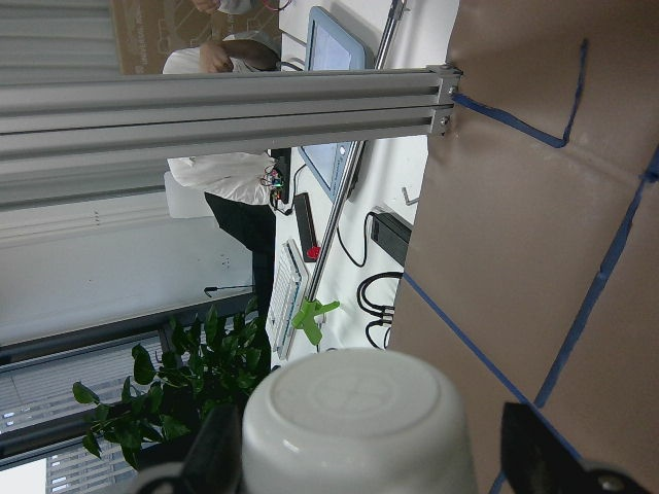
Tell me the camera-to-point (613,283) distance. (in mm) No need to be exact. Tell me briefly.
372 millimetres, roughly.

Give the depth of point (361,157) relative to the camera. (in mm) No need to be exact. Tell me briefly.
Approximately 832 millimetres.

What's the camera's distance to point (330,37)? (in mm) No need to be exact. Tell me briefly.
It's 802 millimetres away.

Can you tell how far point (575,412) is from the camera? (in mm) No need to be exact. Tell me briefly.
Around 426 millimetres.

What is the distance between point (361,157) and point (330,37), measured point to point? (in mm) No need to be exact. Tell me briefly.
Approximately 206 millimetres.

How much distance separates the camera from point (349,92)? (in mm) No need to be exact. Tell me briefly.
About 434 millimetres from the camera.

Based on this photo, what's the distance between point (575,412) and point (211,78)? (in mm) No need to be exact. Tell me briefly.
My estimate is 423 millimetres.

